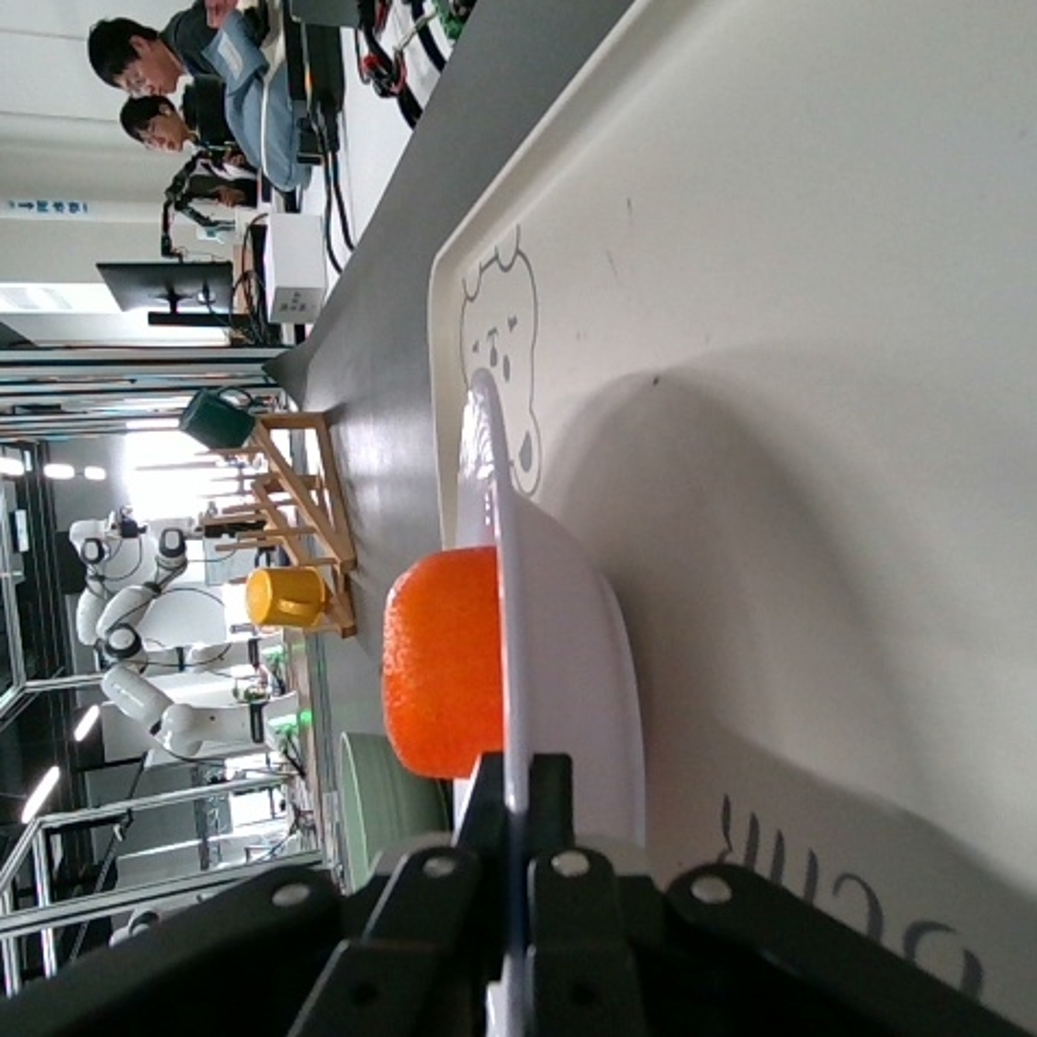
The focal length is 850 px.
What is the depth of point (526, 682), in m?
0.157
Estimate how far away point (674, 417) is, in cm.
20.6
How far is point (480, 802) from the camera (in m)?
0.142
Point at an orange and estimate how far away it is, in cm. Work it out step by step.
Position in the image: (443, 693)
Edges: (438, 553), (444, 777)
Size in pixels = sqrt((444 - 438)^2 + (777 - 553)^2) = 224 px
Real size: about 6.0 cm
Depth = focal length * real size / size in pixels = 850 * 6.0 / 224 = 22.8 cm
